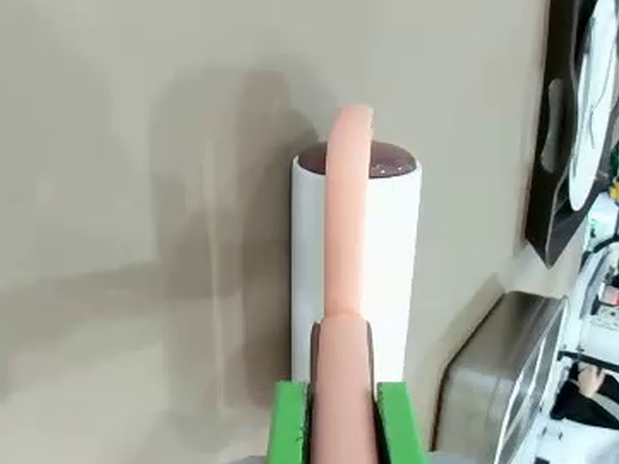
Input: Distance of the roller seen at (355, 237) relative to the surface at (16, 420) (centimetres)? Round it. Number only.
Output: 10
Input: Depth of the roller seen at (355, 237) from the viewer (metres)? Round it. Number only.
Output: 0.17
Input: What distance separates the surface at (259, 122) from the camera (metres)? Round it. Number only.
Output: 0.20
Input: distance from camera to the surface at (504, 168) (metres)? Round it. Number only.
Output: 0.45
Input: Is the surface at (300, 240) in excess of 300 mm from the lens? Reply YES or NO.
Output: NO
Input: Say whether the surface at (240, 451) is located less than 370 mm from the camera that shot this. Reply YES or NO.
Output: YES
